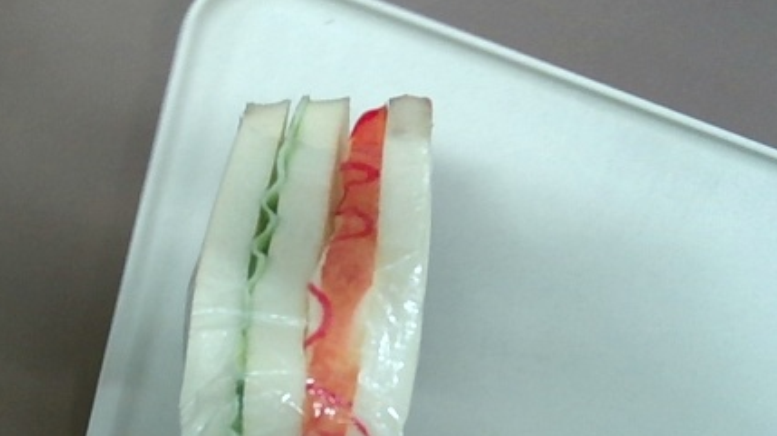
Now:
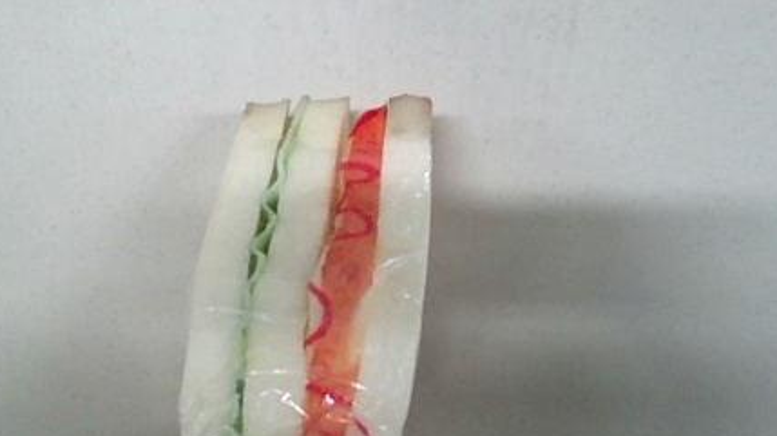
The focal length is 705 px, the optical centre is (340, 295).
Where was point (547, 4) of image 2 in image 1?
[710, 165]
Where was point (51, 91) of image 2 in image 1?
hidden
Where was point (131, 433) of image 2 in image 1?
hidden
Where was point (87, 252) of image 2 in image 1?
hidden
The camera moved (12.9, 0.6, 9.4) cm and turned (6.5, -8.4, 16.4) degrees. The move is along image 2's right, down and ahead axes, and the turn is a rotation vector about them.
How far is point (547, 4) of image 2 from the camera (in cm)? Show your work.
Same point in image 1: (710, 165)
Lens distortion: small
Without the rotation = (710, 165) rotated by (-6.5, 8.4, -16.4) degrees = (796, 117)
Shift in x = 796 - 547 = 249 px
Pixels from centre = 796 - 340 = 456 px
Depth = (focal length * move right - pixels from centre * move ahead) / shift = (705 * 12.9 - 456 * 9.4) / 249 = (9094.5 - 4286.4) / 249 = 4808.1 / 249 = 19.3 cm
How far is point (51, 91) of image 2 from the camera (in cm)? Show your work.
Same point in image 1: hidden, so can't triangulate
Depth by eye ~ 20.4 cm
